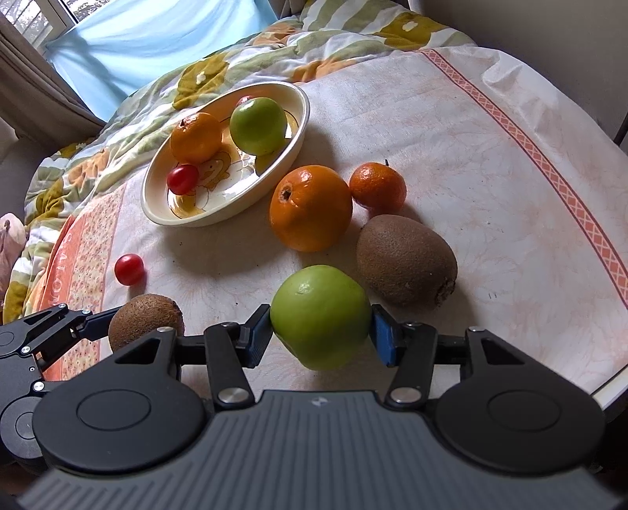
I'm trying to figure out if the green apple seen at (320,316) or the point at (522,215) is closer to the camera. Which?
green apple seen at (320,316)
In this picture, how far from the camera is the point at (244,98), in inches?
11.4
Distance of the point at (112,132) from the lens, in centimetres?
104.6
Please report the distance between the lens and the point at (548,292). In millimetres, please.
142
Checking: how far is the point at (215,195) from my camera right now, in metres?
0.272
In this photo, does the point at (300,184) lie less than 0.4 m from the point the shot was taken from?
Yes
